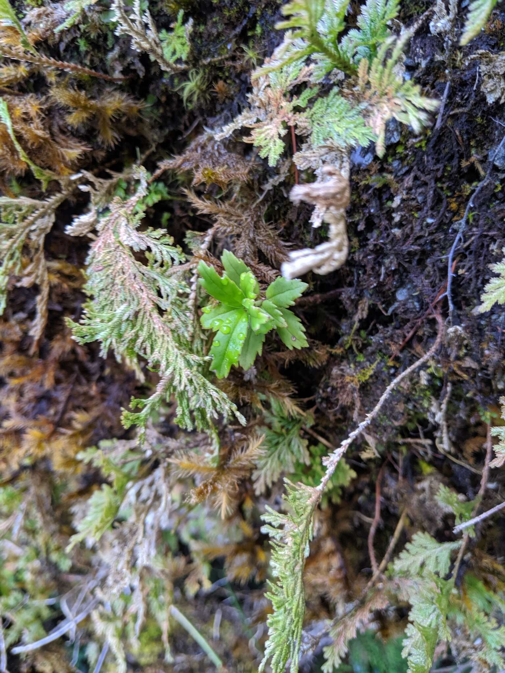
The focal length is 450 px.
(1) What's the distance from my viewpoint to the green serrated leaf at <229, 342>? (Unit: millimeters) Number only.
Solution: 103
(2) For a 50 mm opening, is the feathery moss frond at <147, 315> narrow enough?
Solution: Yep.
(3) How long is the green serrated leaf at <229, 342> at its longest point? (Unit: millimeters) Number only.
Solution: 17
